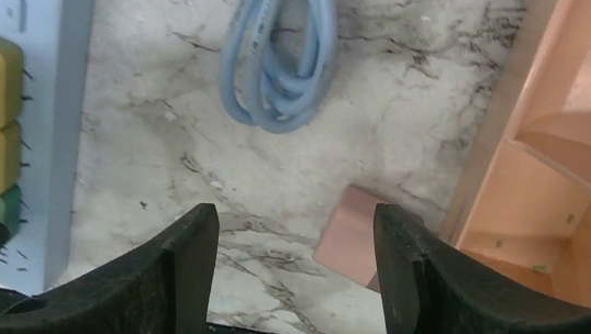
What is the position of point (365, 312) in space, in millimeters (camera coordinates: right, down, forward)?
(43, 88, 290)

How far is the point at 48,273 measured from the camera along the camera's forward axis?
31.4cm

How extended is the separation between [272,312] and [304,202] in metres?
0.090

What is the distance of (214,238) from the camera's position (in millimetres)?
144

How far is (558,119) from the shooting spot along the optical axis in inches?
7.15

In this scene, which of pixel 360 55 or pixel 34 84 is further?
pixel 34 84

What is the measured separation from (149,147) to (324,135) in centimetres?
10.2

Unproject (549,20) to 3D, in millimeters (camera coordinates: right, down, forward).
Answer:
(85, -49, 152)

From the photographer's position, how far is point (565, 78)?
0.174 m

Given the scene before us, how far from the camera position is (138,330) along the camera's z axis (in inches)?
3.22

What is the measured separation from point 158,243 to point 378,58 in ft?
0.468

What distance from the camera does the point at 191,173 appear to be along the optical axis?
0.274 m

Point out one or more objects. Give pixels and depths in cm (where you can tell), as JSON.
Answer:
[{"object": "coiled blue cable", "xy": [283, 30]}, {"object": "pink adapter", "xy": [349, 238], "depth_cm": 23.6}]

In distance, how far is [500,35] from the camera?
198 millimetres

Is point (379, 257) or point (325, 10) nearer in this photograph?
point (379, 257)

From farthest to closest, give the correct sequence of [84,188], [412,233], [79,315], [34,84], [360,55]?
[84,188] → [34,84] → [360,55] → [412,233] → [79,315]

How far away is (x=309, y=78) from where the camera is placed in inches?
8.26

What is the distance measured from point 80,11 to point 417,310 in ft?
0.712
